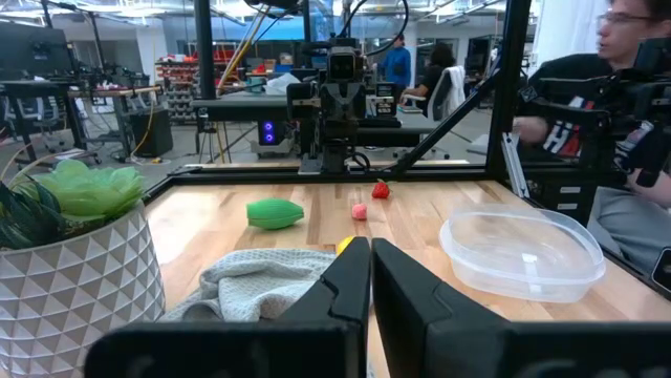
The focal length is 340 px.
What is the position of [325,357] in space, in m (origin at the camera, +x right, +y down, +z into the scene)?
(-0.001, 0.017, 0.035)

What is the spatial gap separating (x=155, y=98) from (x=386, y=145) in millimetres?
3394

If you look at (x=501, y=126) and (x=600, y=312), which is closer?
(x=600, y=312)

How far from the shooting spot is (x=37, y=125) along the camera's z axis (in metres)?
3.25

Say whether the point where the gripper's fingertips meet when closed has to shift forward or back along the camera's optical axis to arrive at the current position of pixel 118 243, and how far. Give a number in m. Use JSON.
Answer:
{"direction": "forward", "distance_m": 0.172}

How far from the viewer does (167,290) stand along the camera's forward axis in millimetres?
408

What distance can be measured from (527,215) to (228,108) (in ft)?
2.96

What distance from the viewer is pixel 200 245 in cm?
50.9

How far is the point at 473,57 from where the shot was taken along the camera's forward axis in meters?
4.25

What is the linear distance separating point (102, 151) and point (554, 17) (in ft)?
15.78

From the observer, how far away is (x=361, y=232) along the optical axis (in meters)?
0.54

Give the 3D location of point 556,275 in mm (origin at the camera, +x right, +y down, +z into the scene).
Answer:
(233, 89, 359)

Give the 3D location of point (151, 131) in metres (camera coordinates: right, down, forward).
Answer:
(-1.902, -0.615, 3.430)

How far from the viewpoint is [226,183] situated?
755mm

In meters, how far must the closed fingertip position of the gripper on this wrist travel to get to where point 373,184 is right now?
0.64

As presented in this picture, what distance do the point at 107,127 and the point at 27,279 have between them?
4.13 meters

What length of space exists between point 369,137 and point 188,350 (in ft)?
3.14

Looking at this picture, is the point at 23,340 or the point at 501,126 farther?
the point at 501,126

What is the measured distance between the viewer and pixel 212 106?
3.516ft

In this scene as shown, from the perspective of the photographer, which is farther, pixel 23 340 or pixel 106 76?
pixel 106 76

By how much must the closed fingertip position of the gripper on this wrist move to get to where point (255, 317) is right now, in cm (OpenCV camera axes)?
(-8.0, 8.6, 17.5)

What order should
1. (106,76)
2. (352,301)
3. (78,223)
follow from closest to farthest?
(352,301), (78,223), (106,76)

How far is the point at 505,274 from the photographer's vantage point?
36.1 centimetres

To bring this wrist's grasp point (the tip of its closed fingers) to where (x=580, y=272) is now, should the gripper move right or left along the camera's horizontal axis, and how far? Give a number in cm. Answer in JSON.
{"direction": "right", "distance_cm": 25.2}

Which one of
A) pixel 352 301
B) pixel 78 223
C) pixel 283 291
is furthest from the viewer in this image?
pixel 283 291

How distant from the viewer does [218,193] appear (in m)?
0.70

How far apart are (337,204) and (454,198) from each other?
0.759ft
